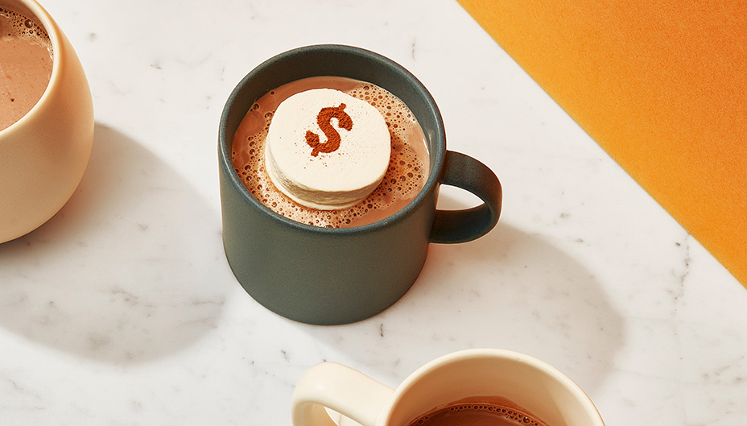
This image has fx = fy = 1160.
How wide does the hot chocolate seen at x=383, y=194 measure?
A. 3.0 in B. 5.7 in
A.
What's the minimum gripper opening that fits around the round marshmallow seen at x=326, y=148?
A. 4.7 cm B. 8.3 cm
A.
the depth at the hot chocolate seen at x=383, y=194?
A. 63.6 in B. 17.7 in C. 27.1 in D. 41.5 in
B.
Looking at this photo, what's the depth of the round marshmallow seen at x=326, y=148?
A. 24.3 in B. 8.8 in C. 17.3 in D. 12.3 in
C.
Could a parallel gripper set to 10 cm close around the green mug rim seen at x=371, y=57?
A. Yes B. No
A.
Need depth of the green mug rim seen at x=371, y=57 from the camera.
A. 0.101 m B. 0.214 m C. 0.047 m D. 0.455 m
D.
